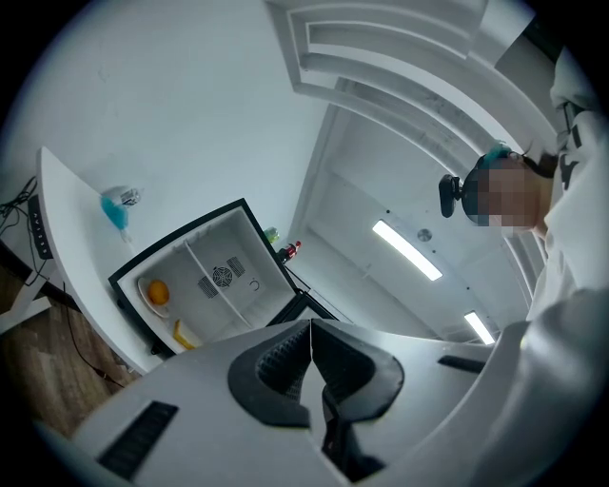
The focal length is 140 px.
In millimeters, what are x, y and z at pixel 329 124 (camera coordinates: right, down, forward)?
(289, -1480, 1441)

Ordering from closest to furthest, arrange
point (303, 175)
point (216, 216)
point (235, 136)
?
point (216, 216)
point (235, 136)
point (303, 175)

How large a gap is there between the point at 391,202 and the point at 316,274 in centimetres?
187.3

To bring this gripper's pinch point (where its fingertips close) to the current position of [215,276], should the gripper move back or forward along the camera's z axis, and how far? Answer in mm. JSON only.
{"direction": "forward", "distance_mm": 408}

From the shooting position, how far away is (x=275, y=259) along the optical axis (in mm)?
494

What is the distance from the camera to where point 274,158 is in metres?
1.145

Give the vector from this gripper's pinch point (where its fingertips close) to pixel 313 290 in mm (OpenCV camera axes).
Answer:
(136, 821, 2562)

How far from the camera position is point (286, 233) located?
2.515 metres

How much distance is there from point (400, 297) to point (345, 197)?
91.89 inches

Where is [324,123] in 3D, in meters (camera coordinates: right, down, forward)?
(0.206, -1.395, 1.349)

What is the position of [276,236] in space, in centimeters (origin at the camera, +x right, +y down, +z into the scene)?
(-13.1, -3.8, 63.0)

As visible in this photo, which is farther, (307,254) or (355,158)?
(307,254)

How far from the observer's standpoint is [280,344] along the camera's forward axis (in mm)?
71

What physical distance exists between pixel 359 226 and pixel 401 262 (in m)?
0.980

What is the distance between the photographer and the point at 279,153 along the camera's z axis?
1150 mm

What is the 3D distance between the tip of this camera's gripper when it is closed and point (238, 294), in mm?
580

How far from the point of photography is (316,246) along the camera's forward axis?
317.0 centimetres

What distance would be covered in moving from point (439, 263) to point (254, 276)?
8.586 feet

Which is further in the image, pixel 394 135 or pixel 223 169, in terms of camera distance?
pixel 394 135

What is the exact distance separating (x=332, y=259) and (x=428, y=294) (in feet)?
6.776

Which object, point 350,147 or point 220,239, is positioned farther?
point 350,147

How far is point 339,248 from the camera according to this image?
3050 millimetres

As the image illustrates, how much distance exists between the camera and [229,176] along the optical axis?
922 millimetres

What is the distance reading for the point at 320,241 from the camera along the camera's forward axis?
3.270 meters

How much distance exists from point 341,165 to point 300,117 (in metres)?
1.179

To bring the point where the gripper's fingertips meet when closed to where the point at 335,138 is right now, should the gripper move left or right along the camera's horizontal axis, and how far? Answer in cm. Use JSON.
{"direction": "right", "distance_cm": 40.1}

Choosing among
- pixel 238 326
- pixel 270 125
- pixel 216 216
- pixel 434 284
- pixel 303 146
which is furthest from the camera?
pixel 434 284
